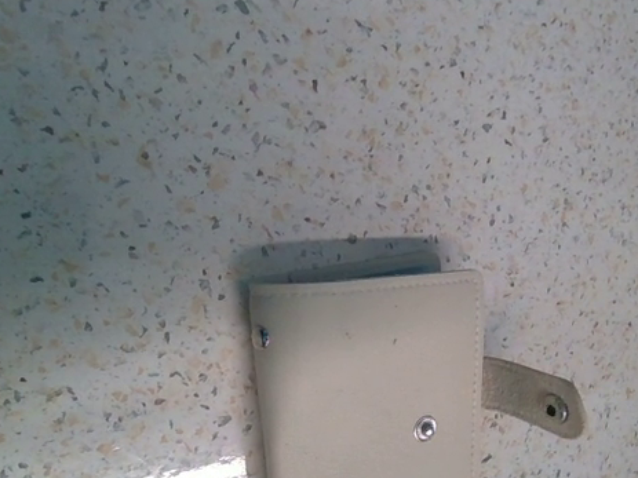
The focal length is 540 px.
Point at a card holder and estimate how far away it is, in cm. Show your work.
Pixel: (364, 431)
Endpoints: (264, 449), (582, 415)
Size in pixels = sqrt((582 - 264)^2 + (449 - 415)^2) = 320 px
Physical size ≈ 9.4 cm
Depth = focal length * physical size / size in pixels = 540 * 9.4 / 320 = 15.9 cm
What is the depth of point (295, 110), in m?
0.161
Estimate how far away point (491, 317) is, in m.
0.211
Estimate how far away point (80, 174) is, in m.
0.135
